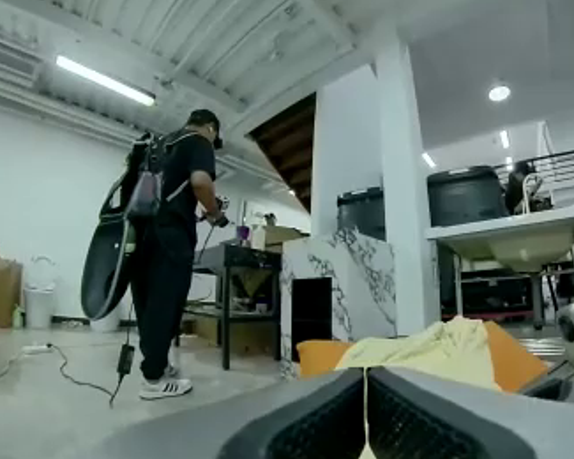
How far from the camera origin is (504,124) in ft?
18.60

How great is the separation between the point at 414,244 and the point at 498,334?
0.93 metres

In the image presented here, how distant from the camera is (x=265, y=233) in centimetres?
239.2

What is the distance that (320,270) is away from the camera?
4.117 ft

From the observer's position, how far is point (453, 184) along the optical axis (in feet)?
5.10

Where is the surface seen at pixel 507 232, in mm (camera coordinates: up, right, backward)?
(-6, 864, -823)

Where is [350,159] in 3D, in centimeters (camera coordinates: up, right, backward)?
(71.7, 62.4, -261.3)

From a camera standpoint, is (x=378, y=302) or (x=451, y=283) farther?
(x=451, y=283)

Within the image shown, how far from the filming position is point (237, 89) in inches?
125.15

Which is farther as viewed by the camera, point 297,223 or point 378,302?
point 297,223

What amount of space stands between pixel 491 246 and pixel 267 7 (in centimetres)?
262.3

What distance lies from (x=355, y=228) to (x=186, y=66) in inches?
104.47

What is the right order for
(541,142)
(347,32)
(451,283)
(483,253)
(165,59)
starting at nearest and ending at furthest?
(483,253)
(451,283)
(347,32)
(165,59)
(541,142)

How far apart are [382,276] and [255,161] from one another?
3631 mm

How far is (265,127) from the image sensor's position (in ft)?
11.92

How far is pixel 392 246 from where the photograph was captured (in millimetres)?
1455

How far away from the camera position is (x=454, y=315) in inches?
51.87

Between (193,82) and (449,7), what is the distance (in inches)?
106.47

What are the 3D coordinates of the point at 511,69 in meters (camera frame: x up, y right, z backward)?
(3.754, 4.754, -4.082)

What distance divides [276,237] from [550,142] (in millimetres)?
7588

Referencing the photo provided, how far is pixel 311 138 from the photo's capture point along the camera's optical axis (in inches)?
136.18

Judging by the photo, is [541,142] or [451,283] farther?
[541,142]

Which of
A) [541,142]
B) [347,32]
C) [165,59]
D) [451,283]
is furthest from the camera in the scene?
[541,142]
